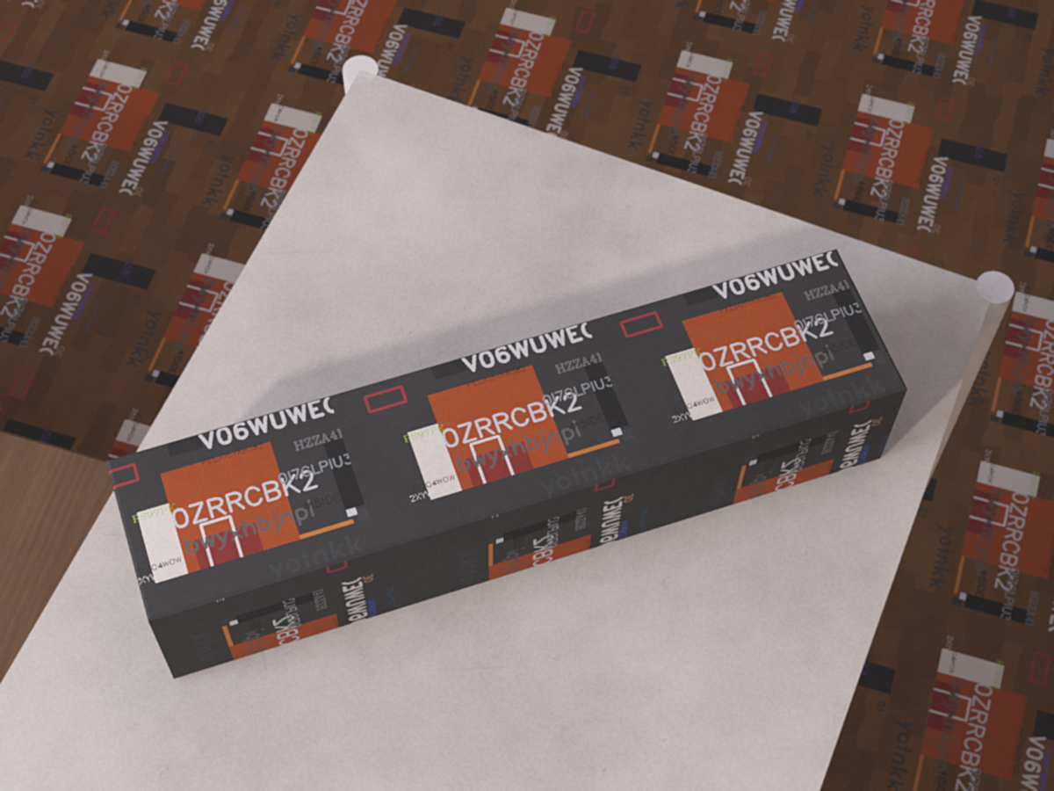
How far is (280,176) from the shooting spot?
1847mm

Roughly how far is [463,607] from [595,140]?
1428 mm

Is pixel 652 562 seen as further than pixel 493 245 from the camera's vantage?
No

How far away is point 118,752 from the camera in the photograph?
1.513 feet

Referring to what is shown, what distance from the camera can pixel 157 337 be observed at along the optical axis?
5.760 ft

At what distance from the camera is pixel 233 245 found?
180.6 cm

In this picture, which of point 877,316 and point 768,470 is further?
point 877,316

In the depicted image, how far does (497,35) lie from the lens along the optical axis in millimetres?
1936

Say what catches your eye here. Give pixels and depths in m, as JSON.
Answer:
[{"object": "box", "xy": [502, 460], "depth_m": 0.457}]

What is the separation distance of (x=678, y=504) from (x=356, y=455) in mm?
86

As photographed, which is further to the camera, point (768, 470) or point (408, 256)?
point (408, 256)

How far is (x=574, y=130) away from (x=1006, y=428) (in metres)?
0.520

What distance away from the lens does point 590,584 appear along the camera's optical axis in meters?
0.484

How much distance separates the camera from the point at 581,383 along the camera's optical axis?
0.467 m

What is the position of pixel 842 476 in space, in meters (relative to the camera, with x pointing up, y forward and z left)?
(-0.022, 0.500, -0.085)

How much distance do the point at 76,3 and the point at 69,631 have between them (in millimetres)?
1588

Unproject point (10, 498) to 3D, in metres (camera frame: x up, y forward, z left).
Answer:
(-0.053, 0.954, 0.265)

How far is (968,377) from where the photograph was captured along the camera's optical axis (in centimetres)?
56.5
